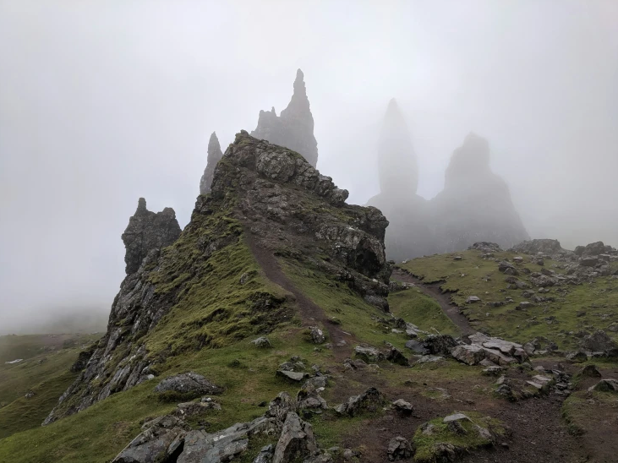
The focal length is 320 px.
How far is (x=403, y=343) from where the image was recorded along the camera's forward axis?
39718mm

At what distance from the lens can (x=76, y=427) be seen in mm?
23045

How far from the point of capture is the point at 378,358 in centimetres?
3255

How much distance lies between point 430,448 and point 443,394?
8788 mm

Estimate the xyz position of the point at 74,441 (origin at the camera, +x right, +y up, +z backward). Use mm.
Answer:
(-15440, -13892, -21200)

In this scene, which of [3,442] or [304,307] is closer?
[3,442]

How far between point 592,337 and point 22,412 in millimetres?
107070

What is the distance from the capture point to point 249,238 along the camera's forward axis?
6877 centimetres

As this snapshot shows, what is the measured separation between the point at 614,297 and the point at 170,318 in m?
96.7

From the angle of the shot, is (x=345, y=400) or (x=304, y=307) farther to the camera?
(x=304, y=307)

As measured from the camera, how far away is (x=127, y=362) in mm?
44559

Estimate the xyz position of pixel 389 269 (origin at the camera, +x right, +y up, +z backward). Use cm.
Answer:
(1962, -939, -7879)

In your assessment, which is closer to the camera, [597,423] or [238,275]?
[597,423]

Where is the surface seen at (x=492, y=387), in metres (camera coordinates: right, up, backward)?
(13.98, -11.95, -24.49)

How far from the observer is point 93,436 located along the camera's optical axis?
2135 centimetres

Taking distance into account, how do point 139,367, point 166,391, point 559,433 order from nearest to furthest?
1. point 559,433
2. point 166,391
3. point 139,367

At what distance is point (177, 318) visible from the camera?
169 ft

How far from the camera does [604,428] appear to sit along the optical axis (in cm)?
1805

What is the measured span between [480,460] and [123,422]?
22.2 meters

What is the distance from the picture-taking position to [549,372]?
2953cm

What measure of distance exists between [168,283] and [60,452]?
4766cm

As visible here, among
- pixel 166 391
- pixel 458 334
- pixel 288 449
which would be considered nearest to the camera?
pixel 288 449

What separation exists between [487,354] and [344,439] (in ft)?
71.2
